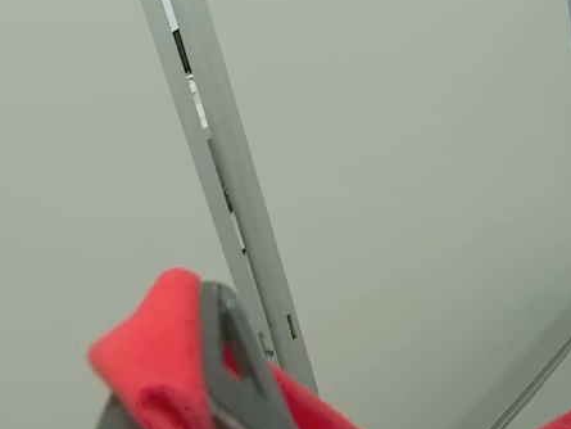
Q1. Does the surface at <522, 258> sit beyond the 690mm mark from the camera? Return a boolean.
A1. true

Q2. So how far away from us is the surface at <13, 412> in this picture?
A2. approx. 55.0cm

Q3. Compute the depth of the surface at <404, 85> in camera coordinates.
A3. approx. 102.1cm

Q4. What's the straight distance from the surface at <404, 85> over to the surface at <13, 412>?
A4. approx. 74.7cm

